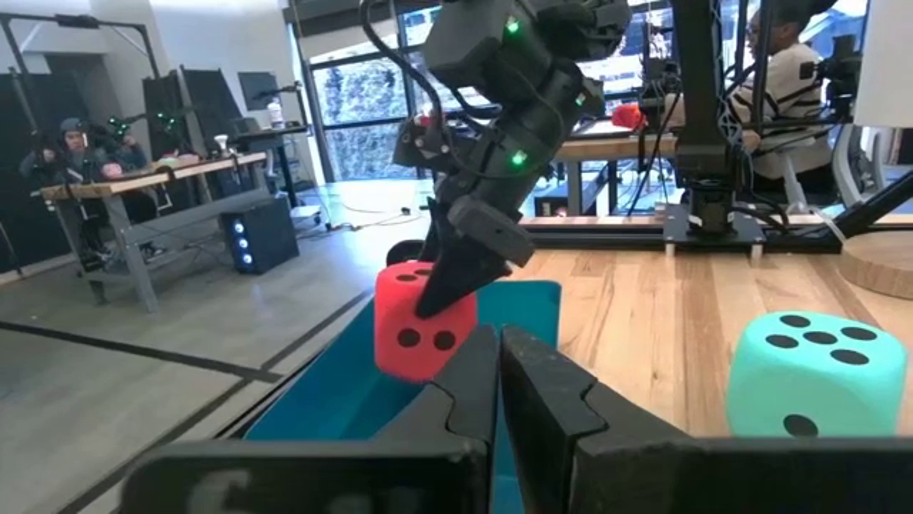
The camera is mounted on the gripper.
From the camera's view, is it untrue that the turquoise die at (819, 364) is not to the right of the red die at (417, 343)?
Yes
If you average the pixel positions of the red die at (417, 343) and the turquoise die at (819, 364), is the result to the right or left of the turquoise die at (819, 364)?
Left
